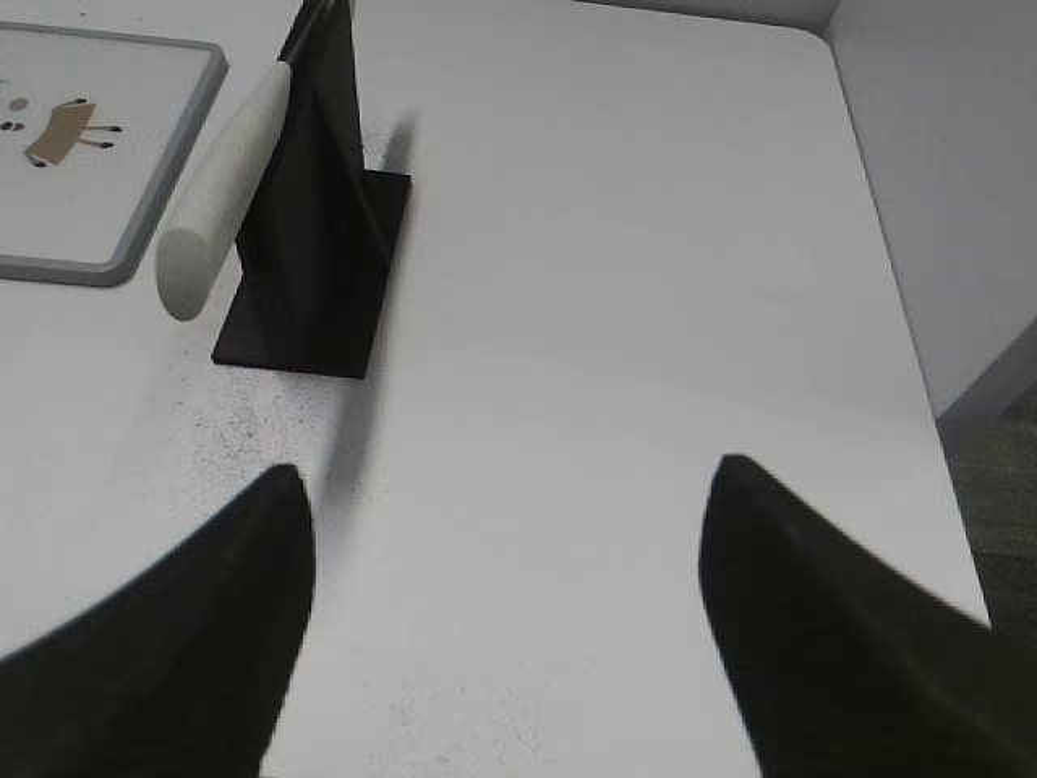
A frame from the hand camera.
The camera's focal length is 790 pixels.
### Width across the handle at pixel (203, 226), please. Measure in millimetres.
Approximately 21mm.

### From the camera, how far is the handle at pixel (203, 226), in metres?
About 0.259m from the camera.

